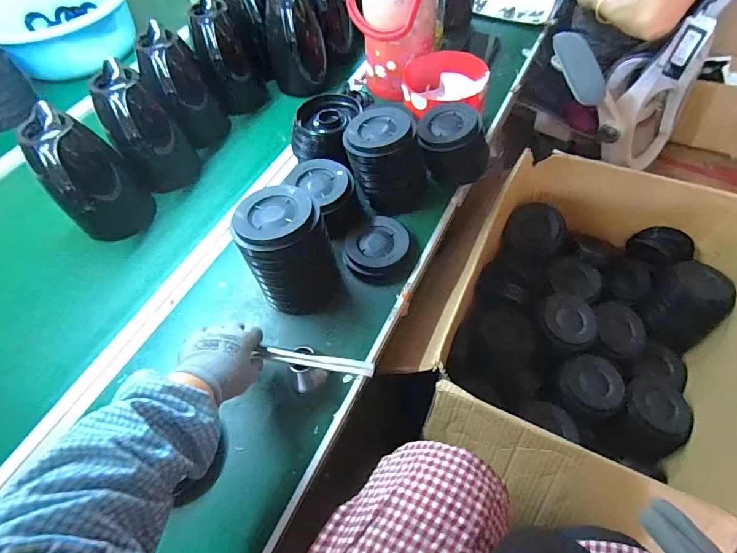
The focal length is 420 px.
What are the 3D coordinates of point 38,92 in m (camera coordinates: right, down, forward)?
(-0.799, -0.448, 1.068)

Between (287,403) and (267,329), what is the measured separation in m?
0.124

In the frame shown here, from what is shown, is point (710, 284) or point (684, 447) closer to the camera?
point (684, 447)

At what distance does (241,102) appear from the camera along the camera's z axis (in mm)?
939

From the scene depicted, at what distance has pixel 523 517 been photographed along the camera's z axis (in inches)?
23.35

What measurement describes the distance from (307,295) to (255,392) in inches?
6.35

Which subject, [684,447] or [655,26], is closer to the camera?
[684,447]

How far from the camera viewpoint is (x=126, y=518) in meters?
0.317

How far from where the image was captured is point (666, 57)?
36.42 inches

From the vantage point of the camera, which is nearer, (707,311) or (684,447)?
(684,447)

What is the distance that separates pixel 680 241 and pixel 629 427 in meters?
0.432

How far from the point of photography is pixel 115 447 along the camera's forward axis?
0.337m

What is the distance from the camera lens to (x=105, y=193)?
0.745 metres

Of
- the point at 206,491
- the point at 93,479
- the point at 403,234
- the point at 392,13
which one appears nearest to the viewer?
the point at 93,479

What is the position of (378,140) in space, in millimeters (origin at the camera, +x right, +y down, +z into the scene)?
(18, -225, 687)

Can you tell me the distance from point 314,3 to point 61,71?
0.671 metres

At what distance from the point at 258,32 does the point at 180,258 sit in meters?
0.518

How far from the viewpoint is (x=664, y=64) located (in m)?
0.931

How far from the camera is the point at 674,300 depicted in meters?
0.854

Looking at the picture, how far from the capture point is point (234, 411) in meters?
0.593

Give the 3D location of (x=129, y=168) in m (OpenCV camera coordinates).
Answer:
(-0.423, -0.193, 0.769)

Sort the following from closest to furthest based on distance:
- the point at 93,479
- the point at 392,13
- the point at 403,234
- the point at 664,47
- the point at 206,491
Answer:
the point at 93,479
the point at 206,491
the point at 403,234
the point at 392,13
the point at 664,47

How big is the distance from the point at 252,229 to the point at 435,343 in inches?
13.20
